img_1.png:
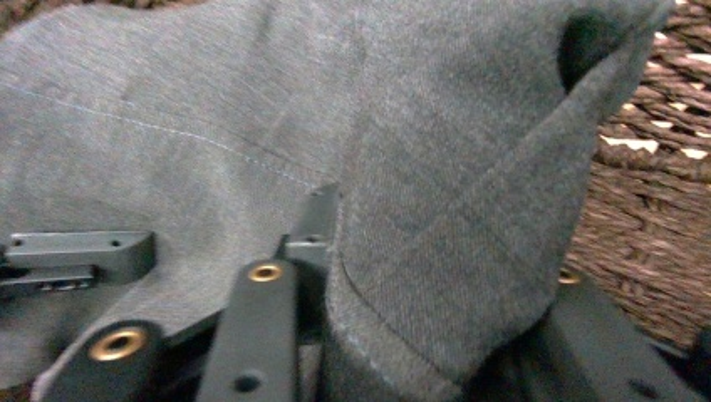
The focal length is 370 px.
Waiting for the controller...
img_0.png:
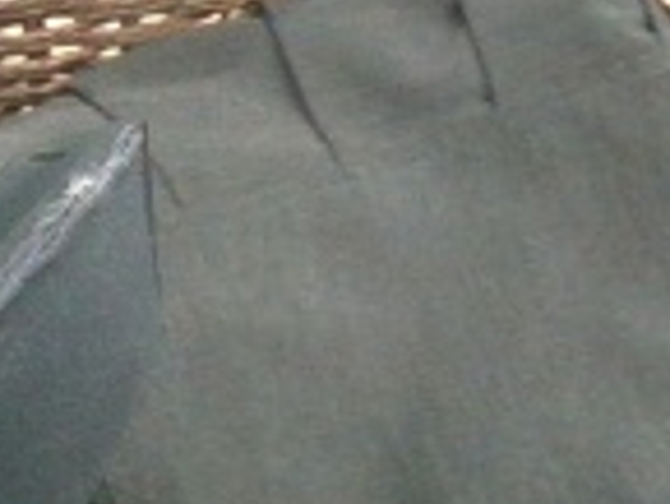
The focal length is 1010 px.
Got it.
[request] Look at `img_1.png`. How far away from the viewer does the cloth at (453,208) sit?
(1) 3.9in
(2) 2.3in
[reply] 2
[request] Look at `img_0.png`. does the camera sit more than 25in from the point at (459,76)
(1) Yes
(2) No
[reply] 2
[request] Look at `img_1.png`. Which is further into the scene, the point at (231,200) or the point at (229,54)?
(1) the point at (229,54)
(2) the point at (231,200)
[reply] 1
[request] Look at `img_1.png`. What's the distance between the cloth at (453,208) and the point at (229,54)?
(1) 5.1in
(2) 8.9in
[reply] 1
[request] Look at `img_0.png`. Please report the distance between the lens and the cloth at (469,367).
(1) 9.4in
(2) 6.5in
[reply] 1
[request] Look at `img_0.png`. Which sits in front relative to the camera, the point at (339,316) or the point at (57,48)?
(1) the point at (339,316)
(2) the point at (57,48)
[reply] 1
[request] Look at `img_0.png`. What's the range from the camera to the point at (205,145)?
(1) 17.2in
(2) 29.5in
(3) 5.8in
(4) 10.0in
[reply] 4
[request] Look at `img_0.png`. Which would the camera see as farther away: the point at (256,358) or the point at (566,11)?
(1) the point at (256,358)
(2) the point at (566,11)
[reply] 2
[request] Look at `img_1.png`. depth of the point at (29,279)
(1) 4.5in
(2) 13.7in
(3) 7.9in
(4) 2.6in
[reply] 1
